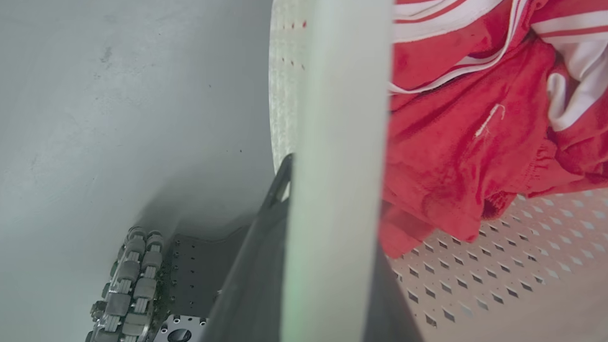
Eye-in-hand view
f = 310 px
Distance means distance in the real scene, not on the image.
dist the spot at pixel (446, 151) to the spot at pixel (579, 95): 3.4 in.
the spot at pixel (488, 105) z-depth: 7.7 in.
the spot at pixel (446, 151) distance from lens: 8.1 in.
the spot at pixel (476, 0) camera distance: 7.2 in.
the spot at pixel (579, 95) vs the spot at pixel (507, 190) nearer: The spot at pixel (579, 95).
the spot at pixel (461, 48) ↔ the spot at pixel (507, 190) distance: 4.1 in.
